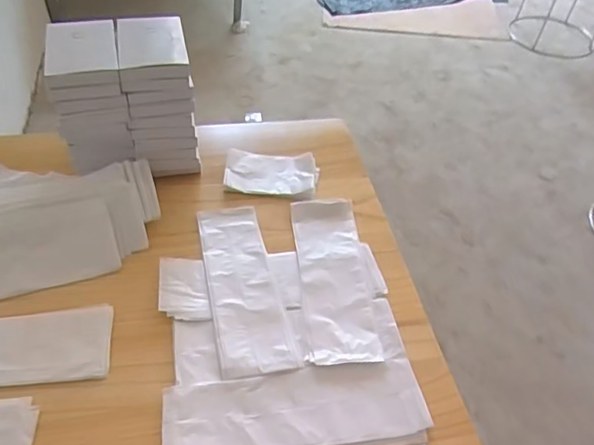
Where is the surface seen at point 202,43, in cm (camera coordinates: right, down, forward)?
(-32.8, -62.4, 180.1)

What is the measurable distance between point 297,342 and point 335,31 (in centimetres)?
153.0

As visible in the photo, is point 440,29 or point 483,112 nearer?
point 483,112

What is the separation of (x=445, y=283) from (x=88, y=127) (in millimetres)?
871

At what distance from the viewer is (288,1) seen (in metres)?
2.00

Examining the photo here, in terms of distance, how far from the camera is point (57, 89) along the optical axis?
599mm

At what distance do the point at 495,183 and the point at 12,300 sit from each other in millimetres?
1258

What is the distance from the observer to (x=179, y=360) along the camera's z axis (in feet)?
1.78

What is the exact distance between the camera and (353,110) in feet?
5.17

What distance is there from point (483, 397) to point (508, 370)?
0.277 feet

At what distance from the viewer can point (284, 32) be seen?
1884mm

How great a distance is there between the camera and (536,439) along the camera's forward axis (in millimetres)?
991

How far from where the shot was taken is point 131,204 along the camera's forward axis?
2.098 feet

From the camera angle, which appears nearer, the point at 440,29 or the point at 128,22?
the point at 128,22

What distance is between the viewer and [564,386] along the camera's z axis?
1.06 meters

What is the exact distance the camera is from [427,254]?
4.170 feet

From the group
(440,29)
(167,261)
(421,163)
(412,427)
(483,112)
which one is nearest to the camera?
(412,427)

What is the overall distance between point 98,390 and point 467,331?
82.8 centimetres

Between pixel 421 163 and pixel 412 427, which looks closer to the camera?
pixel 412 427

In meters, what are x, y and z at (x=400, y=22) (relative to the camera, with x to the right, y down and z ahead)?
(0.398, -0.774, 2.037)

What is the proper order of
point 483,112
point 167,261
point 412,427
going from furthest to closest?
1. point 483,112
2. point 167,261
3. point 412,427

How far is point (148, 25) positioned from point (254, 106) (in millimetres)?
941

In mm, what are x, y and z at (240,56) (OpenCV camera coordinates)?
(-197, -572, 1788)
